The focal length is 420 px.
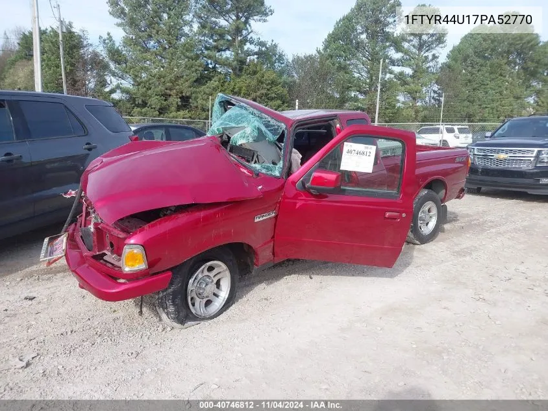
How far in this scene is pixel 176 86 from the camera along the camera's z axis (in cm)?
3590

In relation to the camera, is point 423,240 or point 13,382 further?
point 423,240

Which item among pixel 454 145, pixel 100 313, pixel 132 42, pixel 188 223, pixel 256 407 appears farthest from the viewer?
pixel 132 42

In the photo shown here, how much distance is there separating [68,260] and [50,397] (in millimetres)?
1161

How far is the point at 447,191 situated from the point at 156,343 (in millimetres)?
4755

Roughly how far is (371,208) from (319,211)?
54 centimetres

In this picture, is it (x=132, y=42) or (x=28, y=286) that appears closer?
(x=28, y=286)

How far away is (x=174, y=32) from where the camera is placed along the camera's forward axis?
3768 cm

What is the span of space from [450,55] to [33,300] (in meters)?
57.5

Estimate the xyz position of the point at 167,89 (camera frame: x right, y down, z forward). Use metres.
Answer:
(-9.13, -10.00, 36.09)

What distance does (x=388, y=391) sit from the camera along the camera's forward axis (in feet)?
9.30

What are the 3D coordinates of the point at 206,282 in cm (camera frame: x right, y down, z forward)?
(-57, 66, 358)

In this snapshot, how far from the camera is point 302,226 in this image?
3928mm

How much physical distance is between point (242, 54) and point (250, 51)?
1321 mm

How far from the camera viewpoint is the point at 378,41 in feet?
149

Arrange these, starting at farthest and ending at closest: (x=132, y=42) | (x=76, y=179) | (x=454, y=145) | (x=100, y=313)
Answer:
1. (x=132, y=42)
2. (x=454, y=145)
3. (x=76, y=179)
4. (x=100, y=313)

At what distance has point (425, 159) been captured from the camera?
5.88 metres

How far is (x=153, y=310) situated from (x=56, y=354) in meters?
0.86

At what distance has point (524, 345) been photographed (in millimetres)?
3414

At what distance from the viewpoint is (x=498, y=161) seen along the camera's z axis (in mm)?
9121

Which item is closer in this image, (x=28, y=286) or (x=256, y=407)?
(x=256, y=407)

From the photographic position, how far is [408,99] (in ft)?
140

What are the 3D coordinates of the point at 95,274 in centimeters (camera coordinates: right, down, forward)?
(-136, 53, 320)
